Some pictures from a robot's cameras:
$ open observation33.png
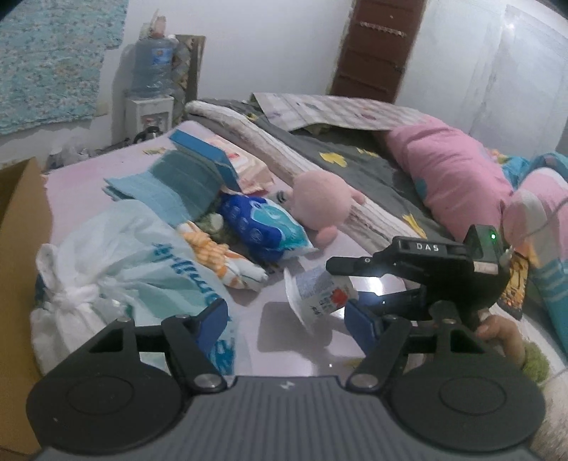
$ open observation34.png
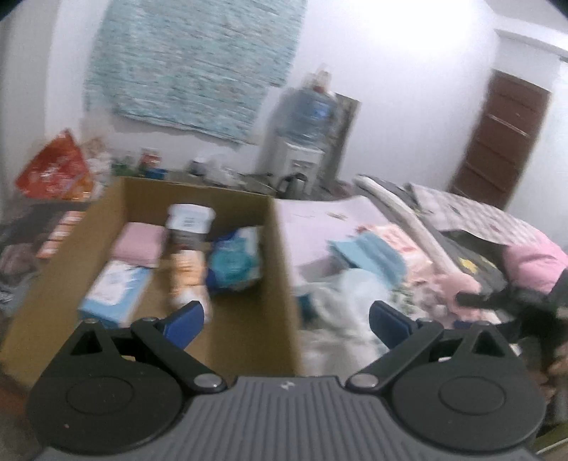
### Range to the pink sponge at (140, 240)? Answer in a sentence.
In camera coordinates, the pink sponge at (140, 240) has a depth of 39.6 centimetres.

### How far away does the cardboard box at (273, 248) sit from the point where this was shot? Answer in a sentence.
From the lens, the cardboard box at (273, 248) is about 36.0 centimetres away.

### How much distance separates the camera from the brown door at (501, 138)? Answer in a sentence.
Measured from the camera, the brown door at (501, 138) is 192.4 centimetres away.

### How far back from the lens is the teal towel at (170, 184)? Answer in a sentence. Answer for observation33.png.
Measured from the camera, the teal towel at (170, 184) is 36.2 centimetres away.

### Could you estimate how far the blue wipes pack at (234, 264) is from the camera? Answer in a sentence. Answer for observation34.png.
In camera coordinates, the blue wipes pack at (234, 264) has a depth of 37.9 centimetres.

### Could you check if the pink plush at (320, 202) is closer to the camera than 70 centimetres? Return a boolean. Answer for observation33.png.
True

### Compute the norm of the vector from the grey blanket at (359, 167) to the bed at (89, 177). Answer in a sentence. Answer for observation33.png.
The straight-line distance between the grey blanket at (359, 167) and the bed at (89, 177) is 58.7 centimetres.

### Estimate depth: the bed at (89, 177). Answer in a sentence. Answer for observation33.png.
From where the picture was taken, the bed at (89, 177) is about 41.4 centimetres away.

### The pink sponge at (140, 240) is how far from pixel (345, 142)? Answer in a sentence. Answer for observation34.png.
The vector from pixel (345, 142) to the pink sponge at (140, 240) has a length of 174.6 centimetres.

